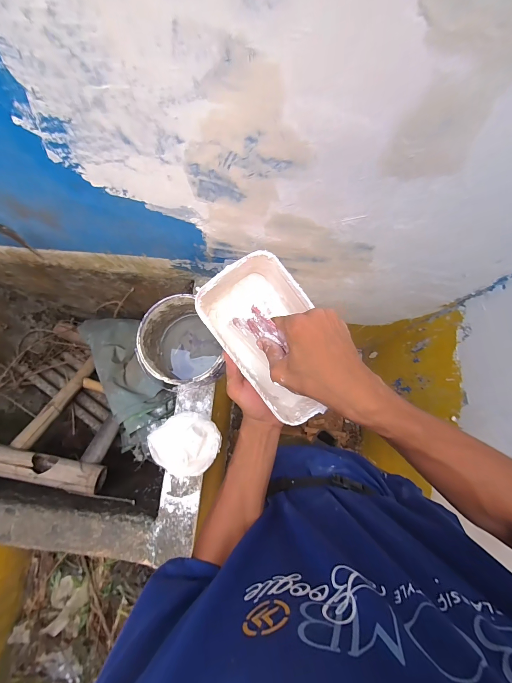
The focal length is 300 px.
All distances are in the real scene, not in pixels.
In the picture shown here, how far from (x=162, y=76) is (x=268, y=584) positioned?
52.8 cm

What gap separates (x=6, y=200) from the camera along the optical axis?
1.875ft

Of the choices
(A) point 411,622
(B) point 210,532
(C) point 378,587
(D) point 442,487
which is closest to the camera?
(A) point 411,622

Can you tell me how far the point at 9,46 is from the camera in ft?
0.988

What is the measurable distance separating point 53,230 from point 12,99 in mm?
352

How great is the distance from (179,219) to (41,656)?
1998 millimetres

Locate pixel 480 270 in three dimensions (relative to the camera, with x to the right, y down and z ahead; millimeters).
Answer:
(486, -154, 648)

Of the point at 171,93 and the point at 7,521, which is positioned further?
the point at 7,521

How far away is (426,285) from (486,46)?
1.844 feet

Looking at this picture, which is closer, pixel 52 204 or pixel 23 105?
pixel 23 105

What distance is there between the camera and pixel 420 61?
0.273m

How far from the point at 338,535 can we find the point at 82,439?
1.567 meters

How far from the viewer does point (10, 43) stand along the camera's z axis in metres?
0.299

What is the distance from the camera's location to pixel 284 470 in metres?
0.546

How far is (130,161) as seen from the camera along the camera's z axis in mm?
434

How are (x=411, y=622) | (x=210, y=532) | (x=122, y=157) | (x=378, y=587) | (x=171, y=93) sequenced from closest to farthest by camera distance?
(x=411, y=622) → (x=378, y=587) → (x=171, y=93) → (x=210, y=532) → (x=122, y=157)

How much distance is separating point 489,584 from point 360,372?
20.0 cm

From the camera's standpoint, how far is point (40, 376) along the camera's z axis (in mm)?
1203

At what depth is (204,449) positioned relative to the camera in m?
0.716

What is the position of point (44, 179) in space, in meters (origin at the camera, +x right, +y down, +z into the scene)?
(-0.350, -0.269, 0.495)

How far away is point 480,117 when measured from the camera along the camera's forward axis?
32.0 centimetres

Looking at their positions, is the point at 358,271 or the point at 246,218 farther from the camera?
the point at 358,271

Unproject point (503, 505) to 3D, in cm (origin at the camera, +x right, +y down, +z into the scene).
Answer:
(22.2, 14.7, 26.8)
